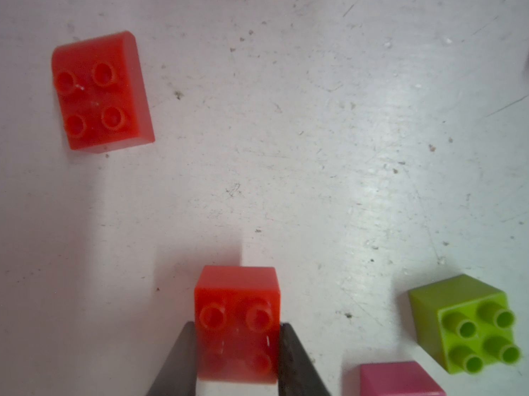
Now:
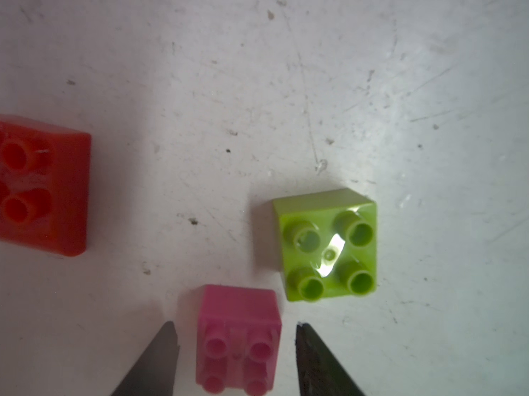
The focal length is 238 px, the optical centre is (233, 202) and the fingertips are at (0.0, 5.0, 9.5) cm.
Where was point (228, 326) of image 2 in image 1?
out of view
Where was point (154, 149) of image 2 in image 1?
[317, 267]
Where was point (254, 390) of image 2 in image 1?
out of view
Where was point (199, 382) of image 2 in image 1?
out of view
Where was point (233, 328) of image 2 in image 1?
out of view
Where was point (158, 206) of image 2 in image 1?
[321, 307]
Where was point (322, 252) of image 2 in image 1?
[476, 335]
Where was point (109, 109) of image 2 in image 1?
[285, 245]
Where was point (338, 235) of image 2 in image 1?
[483, 319]
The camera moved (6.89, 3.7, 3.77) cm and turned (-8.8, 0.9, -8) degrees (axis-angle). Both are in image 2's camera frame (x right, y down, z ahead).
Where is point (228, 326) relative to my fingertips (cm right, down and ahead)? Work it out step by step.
Match in image 1: out of view, so can't triangulate
Depth ~ 8.8 cm
Right of the camera ~ -0.2 cm
Down from the camera ~ 4.3 cm
Offset = (right, down, depth) - fingertips = (-0.2, 4.3, 8.8) - (0.0, 5.0, 9.5) = (-0.2, -0.7, -0.7) cm
Between the fingers? maybe
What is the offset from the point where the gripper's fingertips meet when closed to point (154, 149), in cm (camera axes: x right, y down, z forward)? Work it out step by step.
Match in image 1: (317, 267)
Lens distortion: small
With the camera's turn undone = (317, 267) rotated by (8.8, -0.9, 8) degrees = (303, 239)
Disparity in x = 303 - 154 = 149 px
Pixels from centre = 303 - 233 = 70 px
Depth = (focal length * move right - pixels from centre * move ahead) / disparity = (238 * 6.89 - 70 * 3.77) / 149 = (1639.82 - 263.9) / 149 = 1375.92 / 149 = 9.2 cm
Right of the camera ~ -3.1 cm
Down from the camera ~ -1.9 cm
Offset = (right, down, depth) - fingertips = (-3.1, -1.9, 9.2) - (0.0, 5.0, 9.5) = (-3.1, -6.9, -0.3) cm
Between the fingers? no
